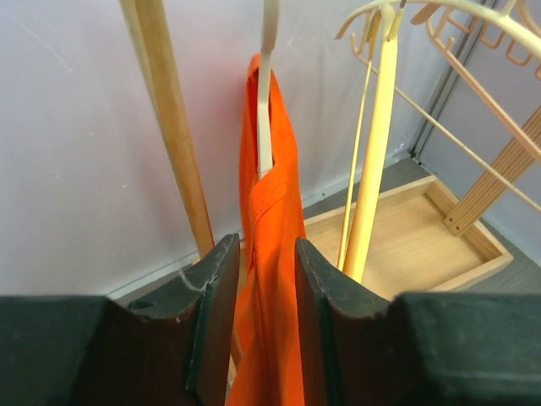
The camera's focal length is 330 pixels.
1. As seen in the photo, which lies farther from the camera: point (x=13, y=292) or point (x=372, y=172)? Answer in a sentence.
Seen from the camera, of point (x=13, y=292) and point (x=372, y=172) the further one is point (x=13, y=292).
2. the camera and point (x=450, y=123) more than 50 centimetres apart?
yes
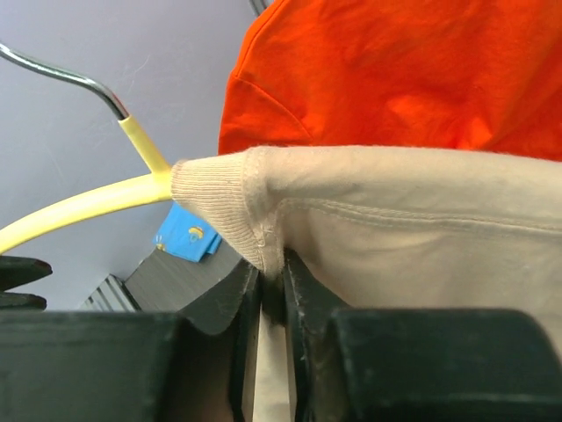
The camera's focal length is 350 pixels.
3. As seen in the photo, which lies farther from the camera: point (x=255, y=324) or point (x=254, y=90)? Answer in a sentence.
Seen from the camera, of point (x=255, y=324) and point (x=254, y=90) the further one is point (x=254, y=90).
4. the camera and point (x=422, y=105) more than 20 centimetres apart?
yes
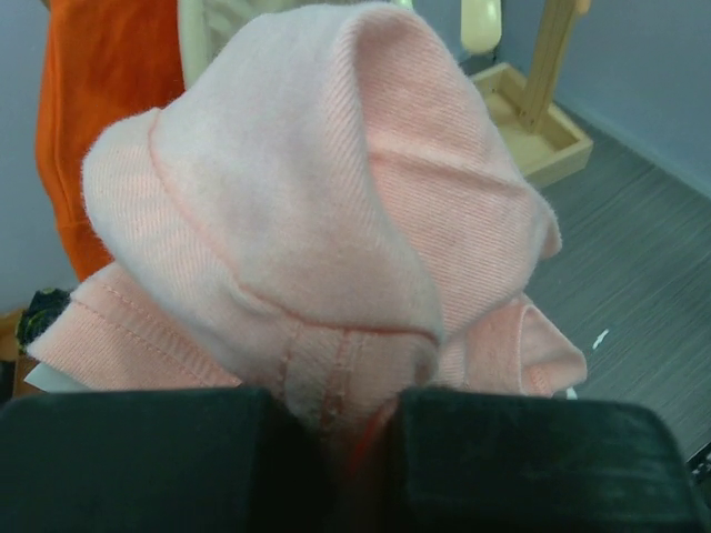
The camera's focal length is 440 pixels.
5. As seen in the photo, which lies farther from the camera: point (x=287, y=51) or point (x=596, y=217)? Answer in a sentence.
Seen from the camera, of point (x=287, y=51) and point (x=596, y=217) the further one is point (x=596, y=217).
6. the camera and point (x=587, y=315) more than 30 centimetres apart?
yes
